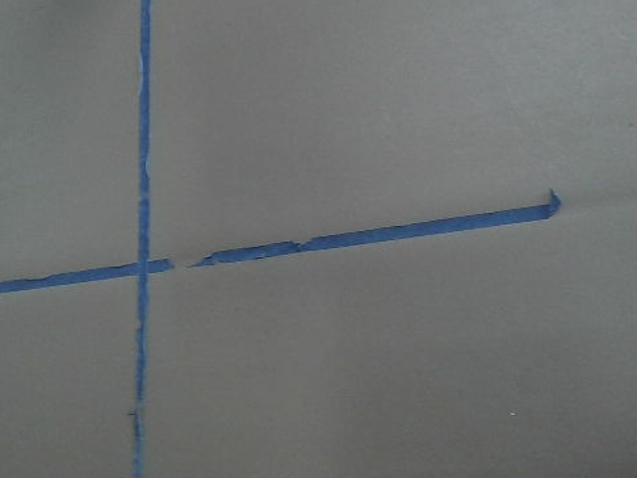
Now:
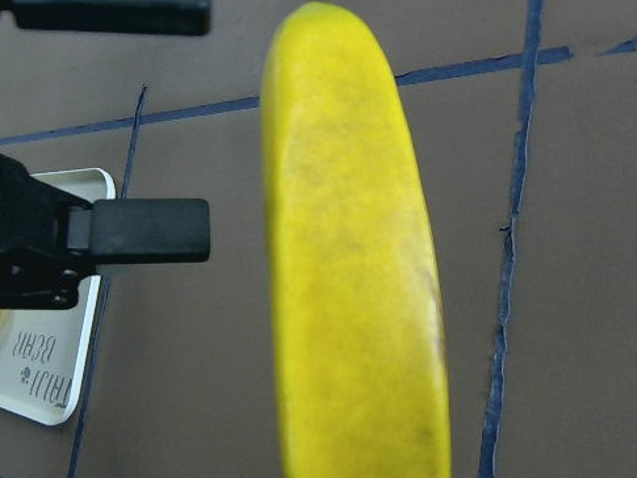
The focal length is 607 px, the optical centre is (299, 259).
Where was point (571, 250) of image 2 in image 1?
[182, 427]
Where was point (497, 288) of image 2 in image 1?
[131, 466]
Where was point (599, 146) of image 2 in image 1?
[195, 340]
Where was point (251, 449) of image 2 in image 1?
out of view
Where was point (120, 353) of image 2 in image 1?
out of view
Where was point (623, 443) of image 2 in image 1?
out of view
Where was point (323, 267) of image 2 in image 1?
out of view
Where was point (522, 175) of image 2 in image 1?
[143, 366]
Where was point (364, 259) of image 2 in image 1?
out of view
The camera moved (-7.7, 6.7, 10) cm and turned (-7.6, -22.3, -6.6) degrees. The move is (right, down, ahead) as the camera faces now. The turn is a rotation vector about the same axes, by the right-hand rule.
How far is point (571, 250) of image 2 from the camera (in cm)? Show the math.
In image 1: (182, 427)
Lens distortion: small
Without the rotation = (182, 427) rotated by (7.6, 22.3, 6.6) degrees = (407, 341)
Parallax in x = 407 - 571 = -164 px
Pixels from centre = 407 - 299 = 108 px
Depth = (focal length × move right - pixels from centre × move ahead) / parallax = (607 × (-7.7) - 108 × 10) / (-164) = (-4673.9 - 1080) / (-164) = -5753.9 / (-164) = 35.1 cm
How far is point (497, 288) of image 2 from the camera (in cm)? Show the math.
In image 1: (131, 466)
Lens distortion: small
Without the rotation = (131, 466) rotated by (7.6, 22.3, 6.6) degrees = (356, 367)
Parallax in x = 356 - 497 = -141 px
Pixels from centre = 356 - 299 = 57 px
Depth = (focal length × move right - pixels from centre × move ahead) / parallax = (607 × (-7.7) - 57 × 10) / (-141) = (-4673.9 - 570) / (-141) = -5243.9 / (-141) = 37.2 cm
